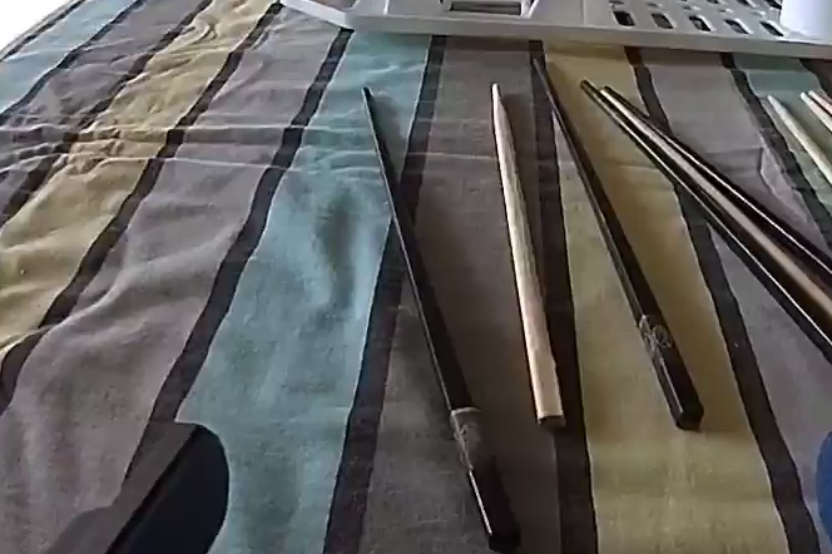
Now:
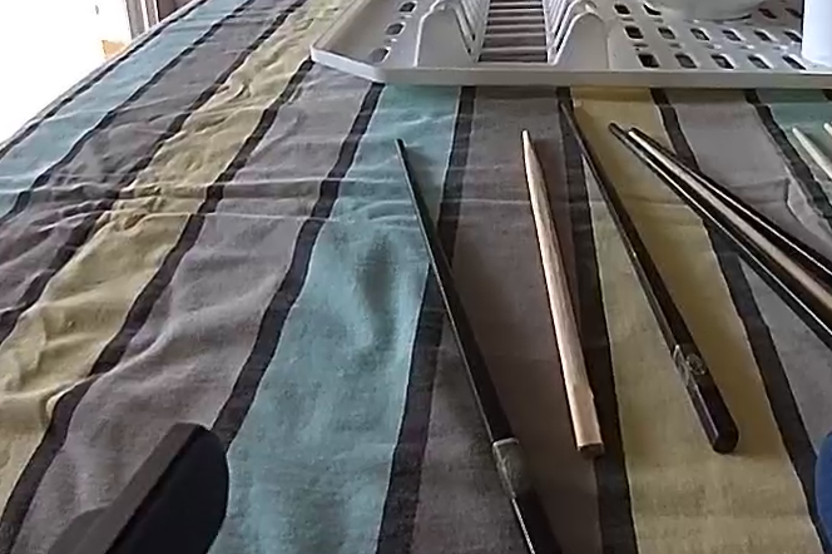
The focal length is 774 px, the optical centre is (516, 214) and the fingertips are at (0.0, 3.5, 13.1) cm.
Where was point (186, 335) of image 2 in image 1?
[139, 286]
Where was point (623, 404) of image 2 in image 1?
[585, 375]
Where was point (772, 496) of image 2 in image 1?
[736, 479]
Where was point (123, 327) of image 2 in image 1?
[76, 277]
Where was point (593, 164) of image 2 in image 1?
[564, 123]
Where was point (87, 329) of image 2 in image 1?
[39, 277]
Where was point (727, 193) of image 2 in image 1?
[700, 159]
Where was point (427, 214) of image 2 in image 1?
[391, 167]
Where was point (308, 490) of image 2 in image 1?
[260, 455]
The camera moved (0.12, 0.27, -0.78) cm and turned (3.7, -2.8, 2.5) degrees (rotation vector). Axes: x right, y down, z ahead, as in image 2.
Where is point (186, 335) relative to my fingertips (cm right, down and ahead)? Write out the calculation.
In image 1: (139, 286)
Lens distortion: too large to triangulate
Estimated depth ~ 23.1 cm
Right of the camera ~ -10.7 cm
Down from the camera ~ 3.9 cm
From the fingertips = (right, down, depth) - fingertips = (-10.7, 3.9, 23.1) - (0.0, 3.5, 13.1) = (-10.7, 0.4, 10.0) cm
If I closed now, would that point be between the fingertips? no
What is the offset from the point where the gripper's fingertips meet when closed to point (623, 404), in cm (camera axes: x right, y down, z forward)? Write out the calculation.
In image 1: (585, 375)
Lens distortion: too large to triangulate
Estimated depth ~ 20.7 cm
Right of the camera = (x - centre x) * depth / focal length = (623 - 516) * 20.7 / 774 = 2.9 cm
Down from the camera = (y - centre y) * depth / focal length = (404 - 214) * 20.7 / 774 = 5.1 cm
From the fingertips = (right, down, depth) - fingertips = (2.9, 5.1, 20.7) - (0.0, 3.5, 13.1) = (2.9, 1.6, 7.6) cm
If I closed now, would that point be between the fingertips? no
